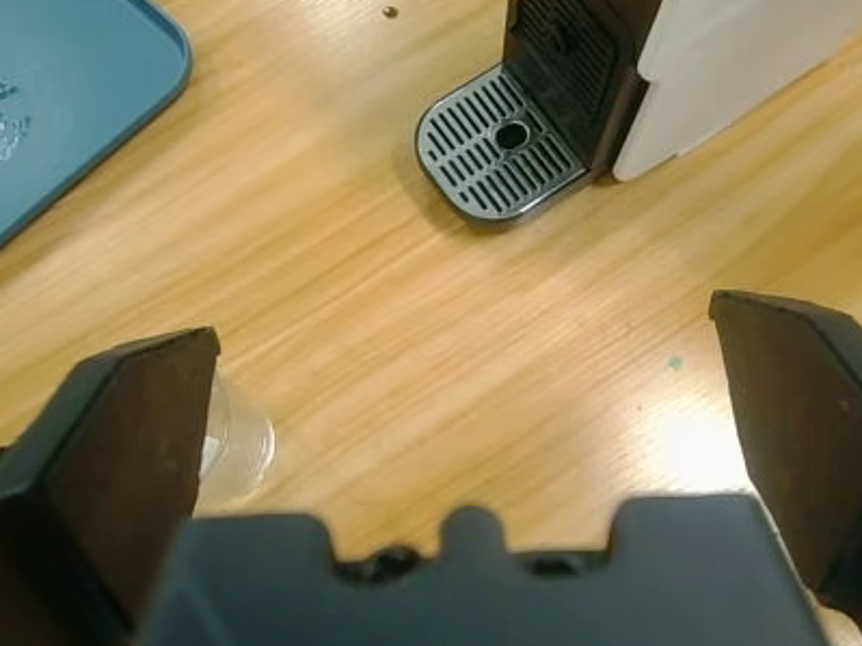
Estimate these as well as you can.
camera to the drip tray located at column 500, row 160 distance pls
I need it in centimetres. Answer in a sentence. The camera is 35.7cm from the drip tray located at column 500, row 160.
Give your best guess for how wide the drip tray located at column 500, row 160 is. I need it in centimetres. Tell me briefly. Best guess: 7.3cm.
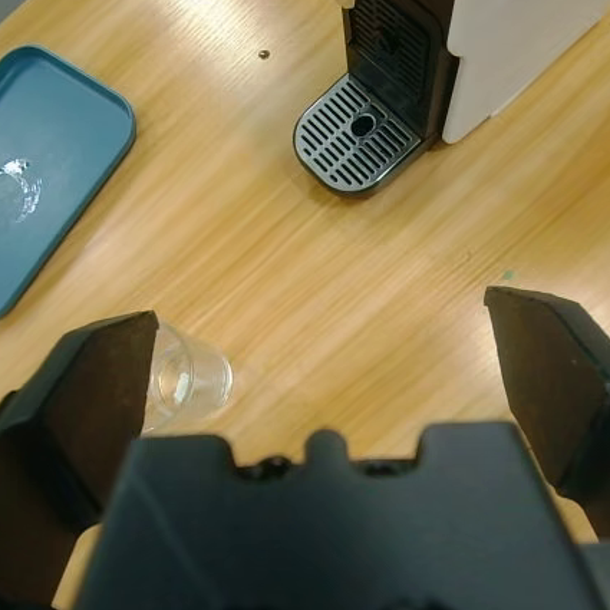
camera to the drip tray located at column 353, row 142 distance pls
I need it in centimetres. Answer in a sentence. The camera is 32.4cm from the drip tray located at column 353, row 142.
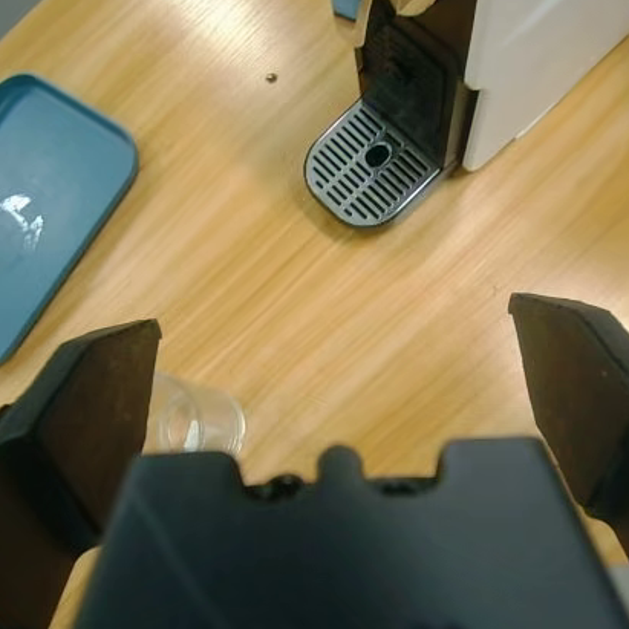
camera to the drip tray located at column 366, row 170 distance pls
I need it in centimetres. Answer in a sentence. The camera is 32.5cm from the drip tray located at column 366, row 170.
